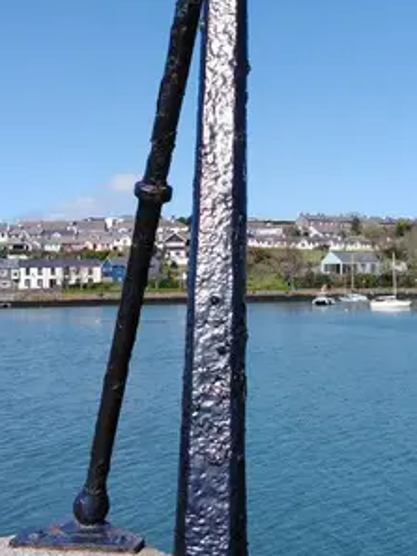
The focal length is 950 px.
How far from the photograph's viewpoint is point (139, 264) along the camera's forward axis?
11.4 feet

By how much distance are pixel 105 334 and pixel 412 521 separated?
4763cm

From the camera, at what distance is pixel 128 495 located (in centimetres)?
1403

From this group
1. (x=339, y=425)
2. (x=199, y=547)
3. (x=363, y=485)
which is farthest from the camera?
(x=339, y=425)

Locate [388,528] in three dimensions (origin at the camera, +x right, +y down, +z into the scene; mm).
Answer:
(2254, 3140, 12094)

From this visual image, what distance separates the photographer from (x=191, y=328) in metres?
2.12

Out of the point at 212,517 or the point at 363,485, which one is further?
the point at 363,485

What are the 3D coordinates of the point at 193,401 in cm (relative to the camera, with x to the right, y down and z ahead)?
(-3, 27, 209)

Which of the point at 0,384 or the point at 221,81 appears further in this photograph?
the point at 0,384

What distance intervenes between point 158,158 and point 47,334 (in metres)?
56.0

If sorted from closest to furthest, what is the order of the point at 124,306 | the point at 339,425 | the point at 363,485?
the point at 124,306, the point at 363,485, the point at 339,425

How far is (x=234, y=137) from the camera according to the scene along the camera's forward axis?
2.19 metres

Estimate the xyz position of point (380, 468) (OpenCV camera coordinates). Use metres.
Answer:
(2.85, 3.16, 15.93)

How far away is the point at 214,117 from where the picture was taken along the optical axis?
2.20 m

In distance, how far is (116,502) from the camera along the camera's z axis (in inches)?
533

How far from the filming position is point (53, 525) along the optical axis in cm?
394

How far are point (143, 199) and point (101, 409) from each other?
2.75ft

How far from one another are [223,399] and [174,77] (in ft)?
4.70

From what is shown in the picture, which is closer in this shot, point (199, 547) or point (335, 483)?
point (199, 547)

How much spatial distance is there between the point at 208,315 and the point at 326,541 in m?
10.0

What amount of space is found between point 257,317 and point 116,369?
72.8 meters

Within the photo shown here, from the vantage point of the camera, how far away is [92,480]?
3833 millimetres

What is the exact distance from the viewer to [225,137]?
7.18 feet
